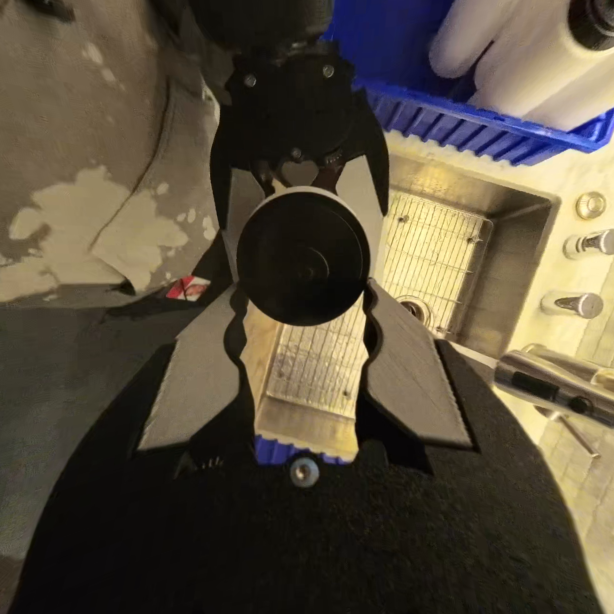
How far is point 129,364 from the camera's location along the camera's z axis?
4.462ft

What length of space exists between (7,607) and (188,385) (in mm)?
2934

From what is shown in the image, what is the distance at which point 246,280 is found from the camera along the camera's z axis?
12.5 centimetres

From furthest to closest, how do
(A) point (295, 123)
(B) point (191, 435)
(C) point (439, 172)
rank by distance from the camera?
(C) point (439, 172)
(A) point (295, 123)
(B) point (191, 435)

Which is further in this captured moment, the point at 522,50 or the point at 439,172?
the point at 439,172

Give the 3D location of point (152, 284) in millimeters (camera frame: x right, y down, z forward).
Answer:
(-203, -29, 339)

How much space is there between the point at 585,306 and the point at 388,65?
0.500m

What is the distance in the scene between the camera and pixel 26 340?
1343mm

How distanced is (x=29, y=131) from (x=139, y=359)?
1.433 meters

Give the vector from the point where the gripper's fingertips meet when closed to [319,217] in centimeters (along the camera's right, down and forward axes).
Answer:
(0.6, -2.6, -3.5)

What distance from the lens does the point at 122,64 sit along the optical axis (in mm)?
198

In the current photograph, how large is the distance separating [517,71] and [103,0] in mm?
409

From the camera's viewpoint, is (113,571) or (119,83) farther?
(119,83)

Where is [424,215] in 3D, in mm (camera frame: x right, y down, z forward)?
(280, -217, 612)

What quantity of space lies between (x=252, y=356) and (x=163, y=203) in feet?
0.950

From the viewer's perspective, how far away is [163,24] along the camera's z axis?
0.214m

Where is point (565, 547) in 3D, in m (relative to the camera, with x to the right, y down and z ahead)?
(0.046, 0.043, 0.045)

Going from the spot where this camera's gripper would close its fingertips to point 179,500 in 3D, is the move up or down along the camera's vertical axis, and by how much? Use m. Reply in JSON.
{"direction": "down", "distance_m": 0.050}

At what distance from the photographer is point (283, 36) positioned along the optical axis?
0.259 feet

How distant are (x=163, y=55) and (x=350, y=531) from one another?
0.338m

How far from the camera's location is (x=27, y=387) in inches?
54.21

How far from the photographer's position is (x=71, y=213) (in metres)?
0.215

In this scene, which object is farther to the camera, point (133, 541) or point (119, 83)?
point (119, 83)

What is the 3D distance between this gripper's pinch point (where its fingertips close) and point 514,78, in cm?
38.7

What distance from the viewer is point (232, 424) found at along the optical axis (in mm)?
69

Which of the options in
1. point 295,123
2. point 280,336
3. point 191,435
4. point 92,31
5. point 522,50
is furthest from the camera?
point 280,336

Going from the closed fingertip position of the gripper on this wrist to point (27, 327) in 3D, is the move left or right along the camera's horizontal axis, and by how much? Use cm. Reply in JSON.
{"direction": "left", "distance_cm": 144.6}
